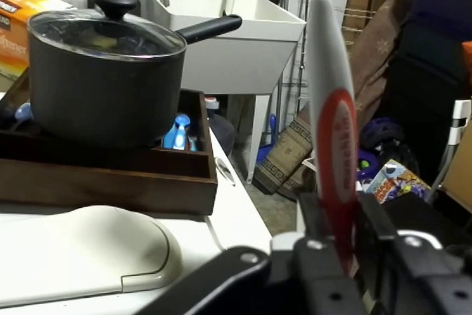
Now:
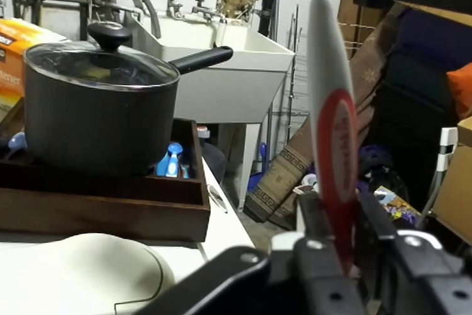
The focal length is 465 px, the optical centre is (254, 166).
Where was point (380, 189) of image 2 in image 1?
[390, 162]
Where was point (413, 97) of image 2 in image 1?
[426, 68]
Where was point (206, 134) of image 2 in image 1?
[215, 105]
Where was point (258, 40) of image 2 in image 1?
[269, 8]
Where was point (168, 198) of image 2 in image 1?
[175, 170]
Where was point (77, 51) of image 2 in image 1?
[82, 19]
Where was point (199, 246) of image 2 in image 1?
[207, 219]
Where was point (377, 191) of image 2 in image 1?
[387, 165]
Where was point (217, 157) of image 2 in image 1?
[226, 129]
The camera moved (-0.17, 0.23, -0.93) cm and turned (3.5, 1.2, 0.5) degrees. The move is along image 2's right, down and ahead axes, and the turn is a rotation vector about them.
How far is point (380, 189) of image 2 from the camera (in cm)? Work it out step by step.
Same point in image 1: (390, 162)
Lens distortion: small
Corrected for the turn = (390, 162) rotated by (-3.5, -1.2, -0.5) degrees = (380, 189)
Disparity in x = 380 − 380 = 0 px, too small to triangulate
Depth by eye ≈ 223.0 cm
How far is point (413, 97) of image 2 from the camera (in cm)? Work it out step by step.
Same point in image 1: (426, 68)
Lens distortion: small
Corrected for the turn = (426, 68) rotated by (-3.5, -1.2, -0.5) degrees = (412, 97)
Disparity in x = 412 − 413 = -1 px, too small to triangulate
Depth by eye ≈ 220.3 cm
